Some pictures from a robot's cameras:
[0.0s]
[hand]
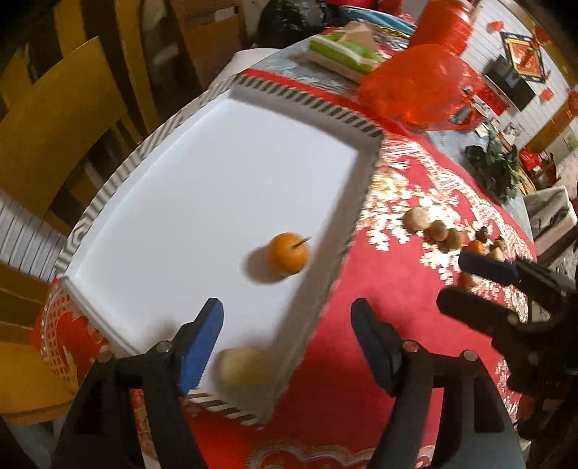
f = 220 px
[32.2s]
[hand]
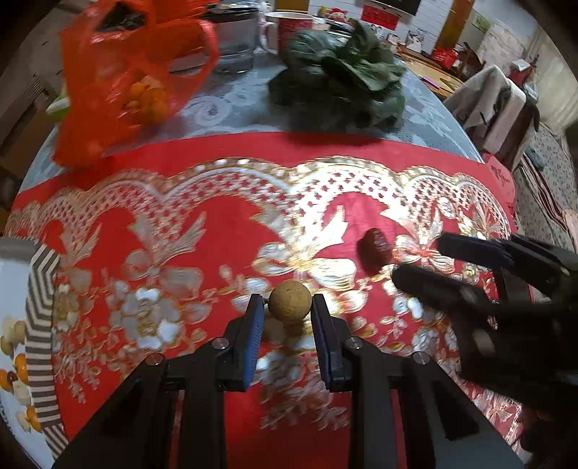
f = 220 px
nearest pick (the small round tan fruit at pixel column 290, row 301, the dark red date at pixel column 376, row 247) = The small round tan fruit
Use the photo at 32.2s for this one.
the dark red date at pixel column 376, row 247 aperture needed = 0.025 metres
